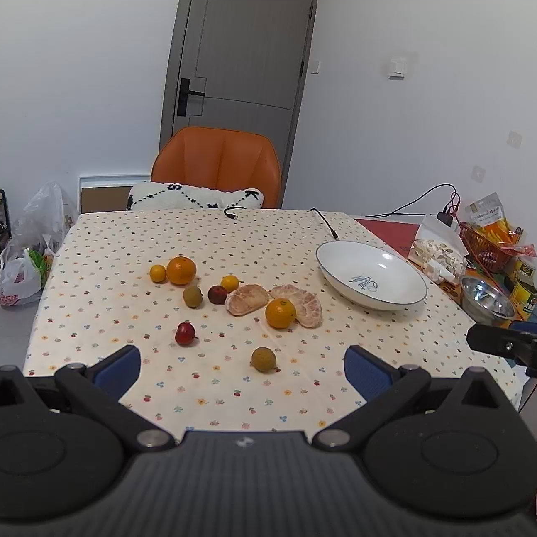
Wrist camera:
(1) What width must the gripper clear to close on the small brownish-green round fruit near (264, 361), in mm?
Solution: Maybe 27 mm.
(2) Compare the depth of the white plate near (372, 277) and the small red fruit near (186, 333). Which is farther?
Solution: My answer is the white plate.
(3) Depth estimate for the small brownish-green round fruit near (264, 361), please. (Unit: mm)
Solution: Somewhere near 318 mm.
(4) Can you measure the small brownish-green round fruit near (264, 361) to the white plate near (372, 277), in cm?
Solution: Roughly 32.4 cm.
